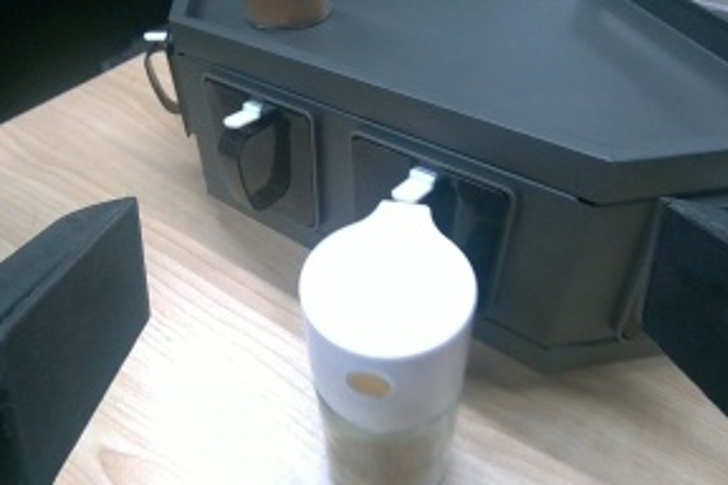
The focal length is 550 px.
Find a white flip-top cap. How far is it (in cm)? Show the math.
Position in the image: (385, 279)
Endpoints: (374, 209), (410, 426)
Span in pixels = sqrt((410 - 374)**2 + (426 - 209)**2) = 220 px
True span ~ 8.3 cm
Distance = focal length * true span / span in pixels = 550 * 8.3 / 220 = 20.8 cm
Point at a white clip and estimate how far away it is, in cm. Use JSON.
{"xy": [408, 193], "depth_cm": 25.1}
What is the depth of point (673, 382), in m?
0.304
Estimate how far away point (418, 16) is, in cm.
39.0
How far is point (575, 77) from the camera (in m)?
0.311
